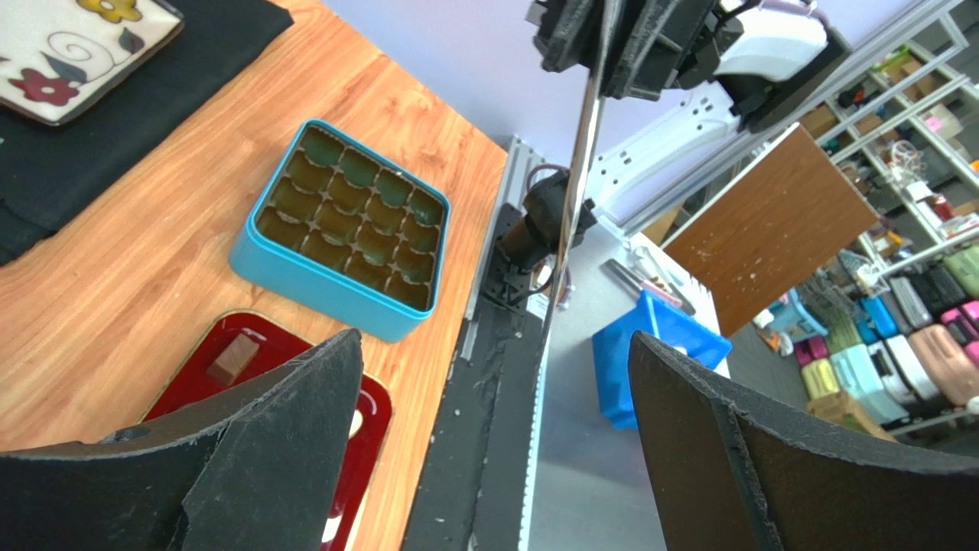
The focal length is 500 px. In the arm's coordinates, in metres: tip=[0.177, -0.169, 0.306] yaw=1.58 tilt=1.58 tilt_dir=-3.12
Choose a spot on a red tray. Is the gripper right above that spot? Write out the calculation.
Red tray: pixel (192, 387)
Spot straight below the gripper: (230, 538)
Offset right in the image: about -0.060 m
Offset up in the image: about 0.092 m
Image right, in the arm's axes = (cos(yaw), sin(yaw)) = (cos(1.58), sin(1.58)) = (-0.009, 1.000)
Image up, in the arm's axes = (-sin(yaw), cos(yaw)) = (-1.000, -0.009)
Move = offset right * image right + offset up * image up = -0.060 * (-0.009, 1.000) + 0.092 * (-1.000, -0.009) = (-0.091, -0.061) m
Target = tip + move = (0.177, -0.169) + (-0.091, -0.061) = (0.086, -0.230) m
Distance to move = sqrt((-0.091)^2 + (-0.061)^2) = 0.110 m
Lined up (within 0.02 m)? 0.110 >= 0.02, so no
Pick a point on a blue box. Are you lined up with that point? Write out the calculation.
Blue box: pixel (382, 255)
Spot straight below the gripper: (230, 538)
Offset right in the image: about 0.048 m
Offset up in the image: about 0.261 m
Image right, in the arm's axes = (cos(yaw), sin(yaw)) = (cos(1.58), sin(1.58)) = (-0.009, 1.000)
Image up, in the arm's axes = (-sin(yaw), cos(yaw)) = (-1.000, -0.009)
Move = offset right * image right + offset up * image up = 0.048 * (-0.009, 1.000) + 0.261 * (-1.000, -0.009) = (-0.261, 0.046) m
Target = tip + move = (0.177, -0.169) + (-0.261, 0.046) = (-0.084, -0.123) m
Distance to move = sqrt((-0.261)^2 + 0.046^2) = 0.265 m
Lined up (within 0.02 m)? 0.265 >= 0.02, so no
